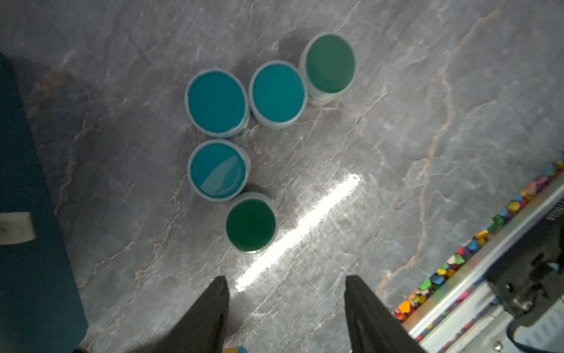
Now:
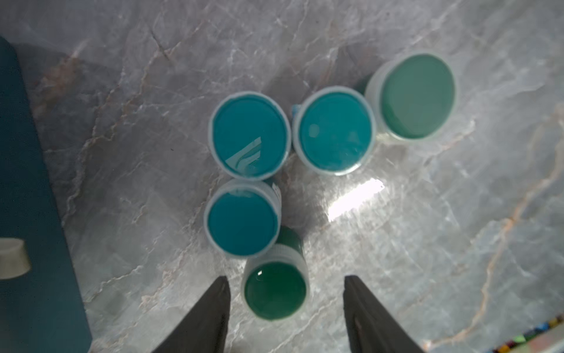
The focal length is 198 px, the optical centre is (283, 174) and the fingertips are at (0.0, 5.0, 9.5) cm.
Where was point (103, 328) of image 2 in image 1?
[99, 311]
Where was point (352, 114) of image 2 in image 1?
[288, 78]
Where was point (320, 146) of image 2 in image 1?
[269, 104]
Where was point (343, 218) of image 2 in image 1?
[303, 174]
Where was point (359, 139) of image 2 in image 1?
[296, 96]
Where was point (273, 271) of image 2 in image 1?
[247, 208]
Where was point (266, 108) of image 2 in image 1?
[227, 79]
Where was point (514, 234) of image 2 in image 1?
[432, 170]
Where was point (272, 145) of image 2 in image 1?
[234, 106]
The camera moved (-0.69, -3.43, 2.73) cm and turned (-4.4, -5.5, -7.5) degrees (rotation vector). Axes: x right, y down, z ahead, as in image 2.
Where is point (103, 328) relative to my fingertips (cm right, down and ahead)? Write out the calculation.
In image 1: (99, 311)
Lens distortion: small
Without the rotation = (99, 311) rotated by (4.4, 5.5, 7.5) degrees = (125, 259)
Disparity in y = 259 - 328 = -69 px
Pixels from centre = 259 - 174 = 85 px
Depth = (focal length * move down - pixels from centre * move ahead) / disparity = (198 * (-3.43) - 85 * 2.73) / (-69) = (-679.14 - 232.05) / (-69) = -911.19 / (-69) = 13.2 cm
Right of the camera: about -12.1 cm
Down from the camera: about 9.6 cm
From the fingertips = (right, down, depth) - fingertips = (-12.1, 9.6, 13.2) - (0.0, 5.0, 9.5) = (-12.1, 4.6, 3.7) cm
Would closing now pinch that exact spot? no
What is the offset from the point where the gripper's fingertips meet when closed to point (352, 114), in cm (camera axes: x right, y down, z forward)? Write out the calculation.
In image 1: (288, 78)
Lens distortion: small, but non-square pixels can throw off triangulation
Depth: about 7.7 cm
Right of the camera = (x - centre x) * depth / focal length = (352 - 283) * 7.7 / 198 = 2.7 cm
Down from the camera = (y - centre y) * depth / focal length = (114 - 174) * 7.7 / 198 = -2.3 cm
From the fingertips = (right, down, depth) - fingertips = (2.7, -2.3, 7.7) - (0.0, 5.0, 9.5) = (2.7, -7.3, -1.8) cm
Would closing now pinch that exact spot? no
